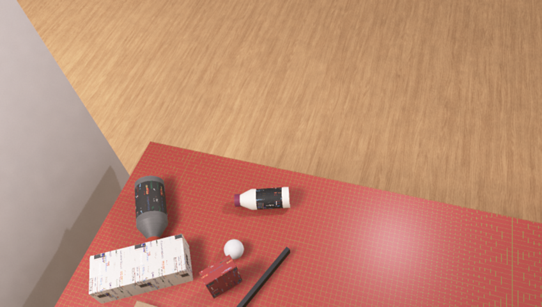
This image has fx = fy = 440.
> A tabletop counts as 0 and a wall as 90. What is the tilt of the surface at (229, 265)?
roughly 1°
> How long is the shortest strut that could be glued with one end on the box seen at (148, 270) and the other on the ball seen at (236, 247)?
roughly 7.8 cm
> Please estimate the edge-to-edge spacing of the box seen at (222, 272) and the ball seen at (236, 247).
roughly 1.6 cm
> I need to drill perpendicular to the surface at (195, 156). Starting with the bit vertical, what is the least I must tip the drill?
roughly 0°
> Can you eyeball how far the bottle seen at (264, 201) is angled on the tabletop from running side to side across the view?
roughly 1°
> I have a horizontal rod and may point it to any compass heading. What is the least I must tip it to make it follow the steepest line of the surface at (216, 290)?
roughly 90°
